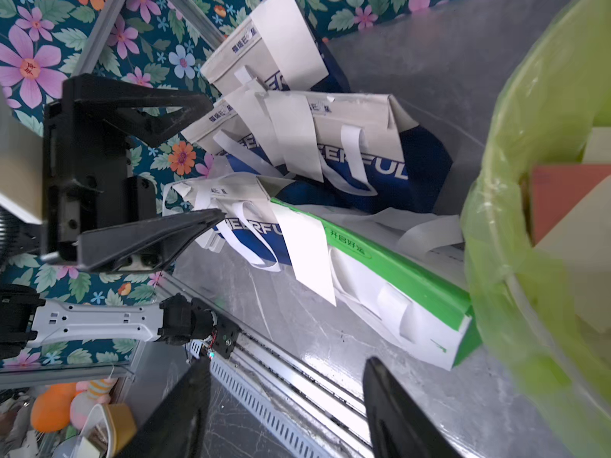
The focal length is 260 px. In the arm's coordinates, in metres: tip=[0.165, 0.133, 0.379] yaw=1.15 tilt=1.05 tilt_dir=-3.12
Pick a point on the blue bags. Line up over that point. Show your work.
Blue bags: pixel (397, 160)
Going straight down, the gripper lands at: (436, 361)
Gap right in the picture ≈ 0.030 m (measured in the arm's xy plane; from this camera angle, the point appears left of the landing spot)
Gap up in the picture ≈ 0.190 m
Picture right, in the arm's axes = (cos(yaw), sin(yaw)) = (cos(1.15), sin(1.15)) = (0.408, 0.913)
Picture up, in the arm's axes = (-sin(yaw), cos(yaw)) = (-0.913, 0.408)
Move = gap right · picture right + gap up · picture up = 0.030 · (0.408, 0.913) + 0.190 · (-0.913, 0.408) = (-0.161, 0.105) m
New position = tip + move = (0.165, 0.133) + (-0.161, 0.105) = (0.004, 0.238) m
Distance to move = √((-0.161)² + 0.105²) = 0.192 m
Lined up before the move (within 0.02 m)? 0.192 ≥ 0.02, so no
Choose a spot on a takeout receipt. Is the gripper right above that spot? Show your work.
Takeout receipt: pixel (309, 248)
Going straight down, the gripper lands at: (436, 361)
Gap right in the picture ≈ -0.068 m
Gap up in the picture ≈ 0.105 m
Picture right, in the arm's axes = (cos(yaw), sin(yaw)) = (cos(1.15), sin(1.15)) = (0.408, 0.913)
Picture up, in the arm's axes = (-sin(yaw), cos(yaw)) = (-0.913, 0.408)
Move = gap right · picture right + gap up · picture up = -0.068 · (0.408, 0.913) + 0.105 · (-0.913, 0.408) = (-0.124, -0.019) m
New position = tip + move = (0.165, 0.133) + (-0.124, -0.019) = (0.041, 0.114) m
Distance to move = √((-0.124)² + (-0.019)²) = 0.125 m
Lined up (within 0.02 m)? 0.125 ≥ 0.02, so no
